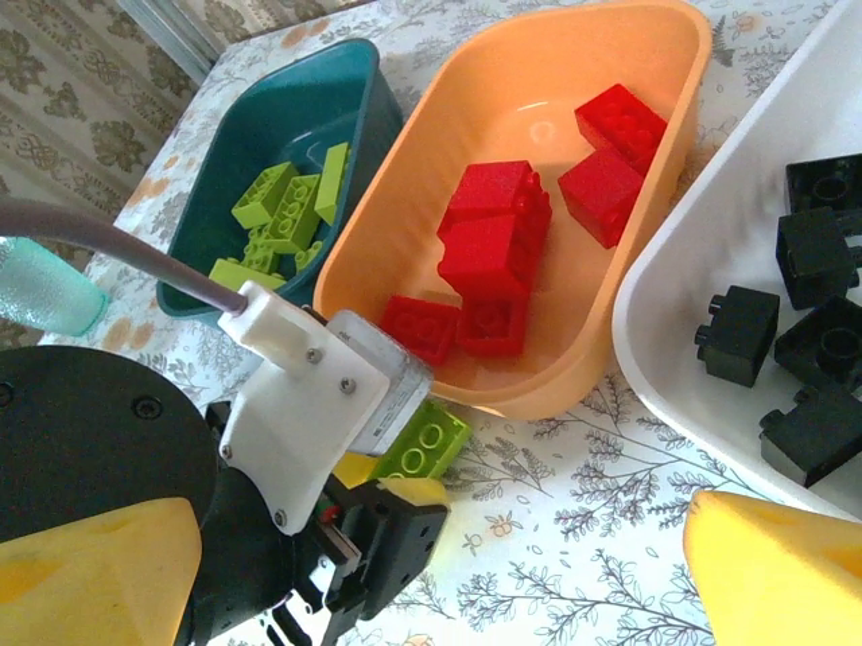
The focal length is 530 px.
1. Can you tell me the distance from the gripper's fingers to the orange tub near x=540, y=80? Roughly is fine. Use a full sentence.
The orange tub near x=540, y=80 lies roughly 34 cm from the fingertips.
2. tool tip to the white tub near x=687, y=296, distance please
Roughly is fine. Use a full sentence.
Measured from the fingertips, the white tub near x=687, y=296 is 20 cm away.
3. Work out how far the gripper fingertips are from the teal tub near x=317, y=94. Roughly is fine. Reply in plain English.
Straight-line range from the fingertips to the teal tub near x=317, y=94: 45 cm.
